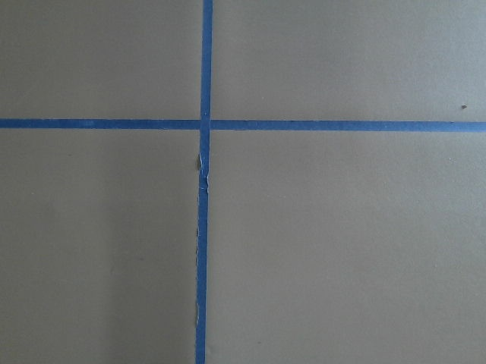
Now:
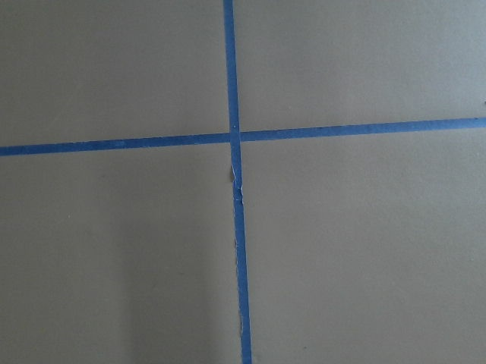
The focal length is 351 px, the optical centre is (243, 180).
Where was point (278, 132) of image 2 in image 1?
[248, 122]
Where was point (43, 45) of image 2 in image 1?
[20, 19]
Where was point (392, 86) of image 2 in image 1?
[367, 84]
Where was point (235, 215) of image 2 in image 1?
[199, 204]
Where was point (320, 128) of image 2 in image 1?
[291, 121]
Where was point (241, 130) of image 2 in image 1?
[211, 117]
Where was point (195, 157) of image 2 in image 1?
[163, 142]
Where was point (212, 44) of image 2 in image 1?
[188, 29]
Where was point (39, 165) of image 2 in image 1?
[6, 139]
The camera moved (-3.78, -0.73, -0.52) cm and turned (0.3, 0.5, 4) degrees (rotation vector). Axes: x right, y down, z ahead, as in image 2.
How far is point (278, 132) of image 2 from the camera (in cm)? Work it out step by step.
Match in image 1: (248, 122)
Lens distortion: small
Without the rotation = (248, 122) rotated by (-0.3, -0.5, -4) degrees = (241, 124)
Disparity in x = 241 - 278 = -37 px
Pixels from centre = 241 - 243 = -2 px
Depth = (focal length × move right - pixels from centre × move ahead) / disparity = (351 × (-3.78) - (-2) × (-0.52)) / (-37) = (-1326.78 - 1.04) / (-37) = -1327.82 / (-37) = 35.9 cm
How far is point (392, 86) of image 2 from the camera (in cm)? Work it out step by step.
Match in image 1: (367, 84)
Lens distortion: small
Without the rotation = (367, 84) rotated by (-0.3, -0.5, -4) degrees = (356, 78)
Disparity in x = 356 - 392 = -36 px
Pixels from centre = 356 - 243 = 113 px
Depth = (focal length × move right - pixels from centre × move ahead) / disparity = (351 × (-3.78) - 113 × (-0.52)) / (-36) = (-1326.78 - (-58.76)) / (-36) = -1268.02 / (-36) = 35.2 cm
